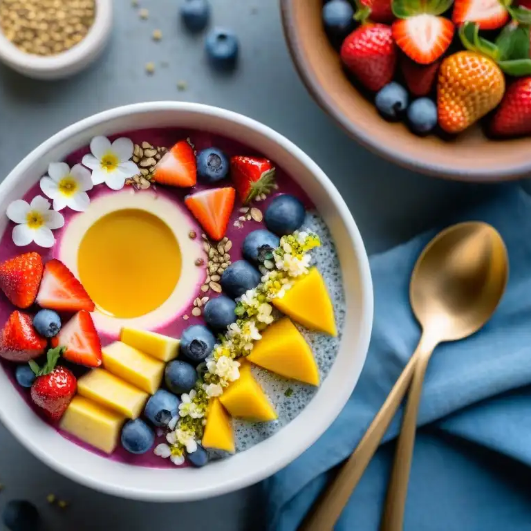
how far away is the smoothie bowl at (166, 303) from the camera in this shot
Approximately 46.8cm
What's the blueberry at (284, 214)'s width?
Approximately 1.6cm
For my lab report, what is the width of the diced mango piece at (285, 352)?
Approximately 1.8cm
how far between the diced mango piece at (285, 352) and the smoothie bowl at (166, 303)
Approximately 5.6cm
